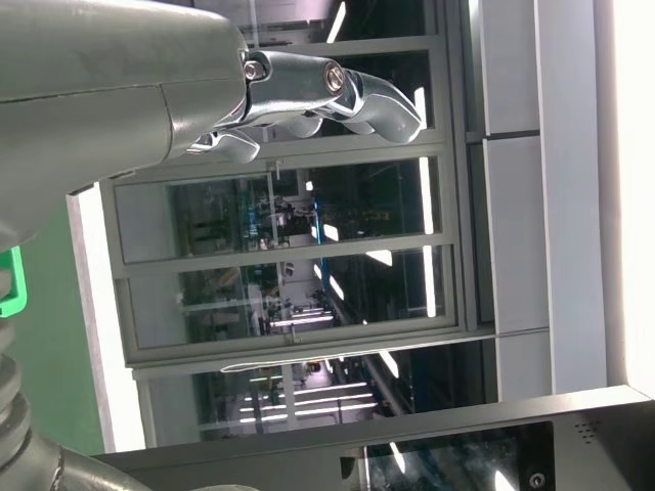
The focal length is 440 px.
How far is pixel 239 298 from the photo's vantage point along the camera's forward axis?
268.5 centimetres

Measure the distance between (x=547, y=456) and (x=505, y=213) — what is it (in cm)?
218.6

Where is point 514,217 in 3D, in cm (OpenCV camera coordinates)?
(102.4, -15.4, 247.5)

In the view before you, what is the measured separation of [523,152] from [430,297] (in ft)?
3.189

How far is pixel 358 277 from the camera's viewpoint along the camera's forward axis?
8.937ft

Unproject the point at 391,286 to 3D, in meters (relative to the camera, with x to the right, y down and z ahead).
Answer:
(0.389, 0.256, 2.741)

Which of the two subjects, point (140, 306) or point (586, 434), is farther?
point (140, 306)

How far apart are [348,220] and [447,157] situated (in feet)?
2.245

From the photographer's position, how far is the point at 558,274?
7.625 ft

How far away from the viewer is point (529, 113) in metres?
2.427

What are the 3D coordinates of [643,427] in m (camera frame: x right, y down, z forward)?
(0.325, 0.188, 0.466)

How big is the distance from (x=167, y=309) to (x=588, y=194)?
242.3 cm

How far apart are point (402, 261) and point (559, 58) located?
1335mm

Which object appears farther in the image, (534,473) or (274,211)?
(274,211)

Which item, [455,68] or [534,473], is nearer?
[534,473]

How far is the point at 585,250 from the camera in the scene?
2316 mm

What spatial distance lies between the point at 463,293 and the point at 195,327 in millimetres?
1629

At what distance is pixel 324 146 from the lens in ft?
8.474

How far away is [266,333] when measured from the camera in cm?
271.7

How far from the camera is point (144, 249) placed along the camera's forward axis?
2.586 meters

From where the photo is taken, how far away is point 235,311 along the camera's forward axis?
105.91 inches
